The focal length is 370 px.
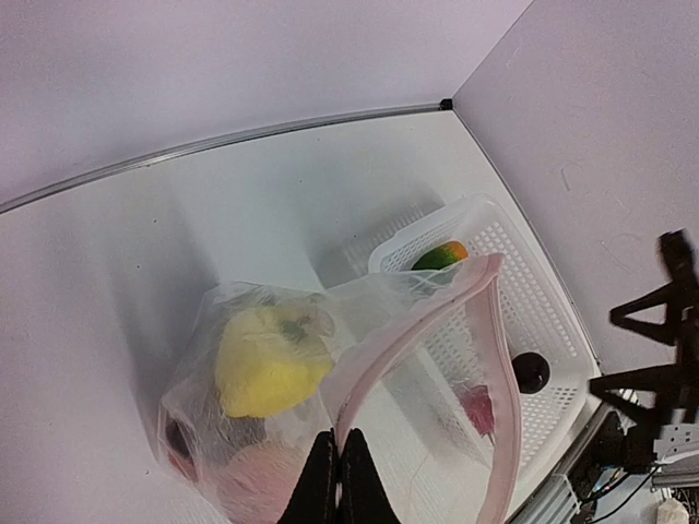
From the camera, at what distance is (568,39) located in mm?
509

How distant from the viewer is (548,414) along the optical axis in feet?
1.461

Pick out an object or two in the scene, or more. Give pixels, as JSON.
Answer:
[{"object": "yellow pepper", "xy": [269, 360]}, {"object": "zipper", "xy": [377, 360]}]

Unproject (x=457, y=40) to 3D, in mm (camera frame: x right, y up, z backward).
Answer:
(216, 393, -578)

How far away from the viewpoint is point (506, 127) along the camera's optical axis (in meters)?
0.692

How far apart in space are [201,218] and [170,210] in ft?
0.144

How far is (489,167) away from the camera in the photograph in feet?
2.352

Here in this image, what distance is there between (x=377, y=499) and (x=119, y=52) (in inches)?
17.39

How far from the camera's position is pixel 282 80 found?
49.2 cm

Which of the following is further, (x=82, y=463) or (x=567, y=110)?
(x=567, y=110)

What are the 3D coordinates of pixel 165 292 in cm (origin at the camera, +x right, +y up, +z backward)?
(-20.7, -4.3, -40.9)

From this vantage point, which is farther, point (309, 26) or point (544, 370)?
point (544, 370)

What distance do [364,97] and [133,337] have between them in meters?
0.540

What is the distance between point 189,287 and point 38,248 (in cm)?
21.5

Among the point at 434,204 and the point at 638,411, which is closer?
the point at 638,411

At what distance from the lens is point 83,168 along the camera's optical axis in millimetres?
428

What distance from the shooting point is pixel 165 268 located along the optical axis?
0.419 meters

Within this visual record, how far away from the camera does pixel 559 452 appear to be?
20.03 inches
